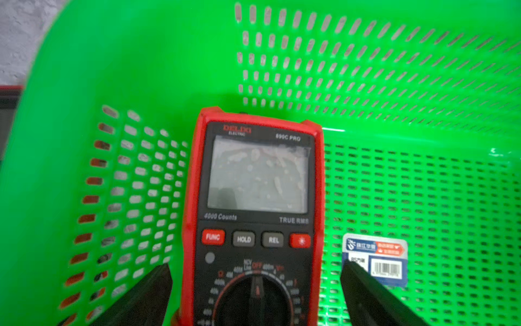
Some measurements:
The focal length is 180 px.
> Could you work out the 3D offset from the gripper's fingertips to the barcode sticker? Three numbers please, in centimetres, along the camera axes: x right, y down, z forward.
(9.6, 2.2, 5.1)
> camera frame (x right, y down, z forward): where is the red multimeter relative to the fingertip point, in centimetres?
(-0.1, -4.6, 0.5)
